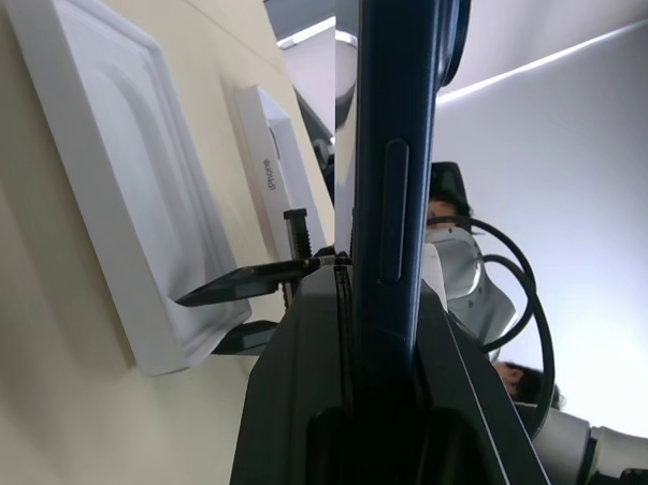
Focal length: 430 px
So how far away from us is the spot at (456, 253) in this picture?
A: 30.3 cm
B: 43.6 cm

A

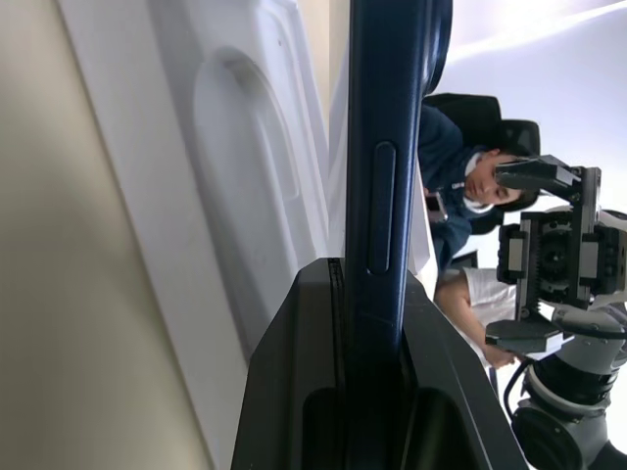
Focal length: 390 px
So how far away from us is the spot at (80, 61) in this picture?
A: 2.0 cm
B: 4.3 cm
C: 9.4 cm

C

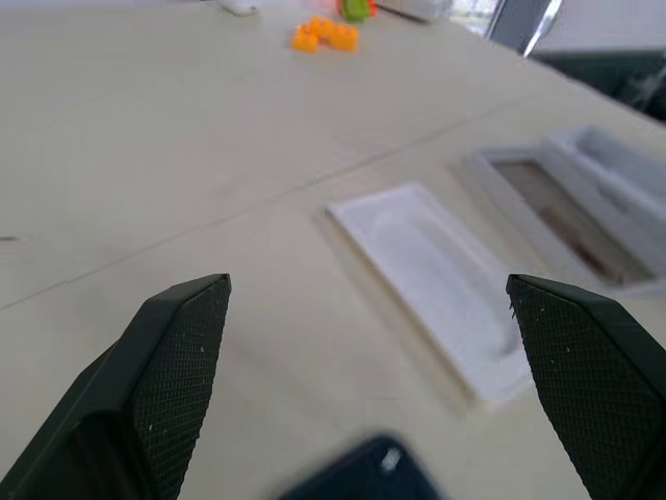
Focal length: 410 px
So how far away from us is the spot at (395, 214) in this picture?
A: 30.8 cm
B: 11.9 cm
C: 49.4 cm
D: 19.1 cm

A

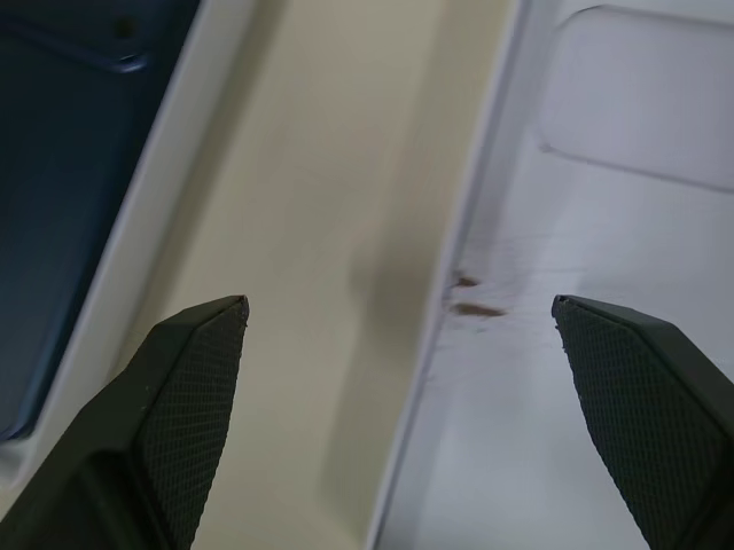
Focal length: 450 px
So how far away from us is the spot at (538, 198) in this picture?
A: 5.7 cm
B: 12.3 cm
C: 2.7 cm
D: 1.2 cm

B

